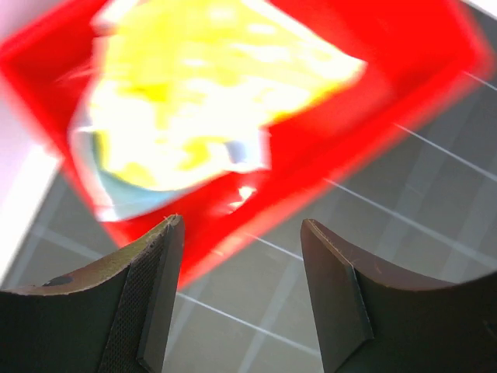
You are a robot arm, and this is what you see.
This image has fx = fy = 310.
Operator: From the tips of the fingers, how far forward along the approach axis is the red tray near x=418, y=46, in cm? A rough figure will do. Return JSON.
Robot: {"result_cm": 29}
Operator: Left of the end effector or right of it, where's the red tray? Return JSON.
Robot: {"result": "right"}
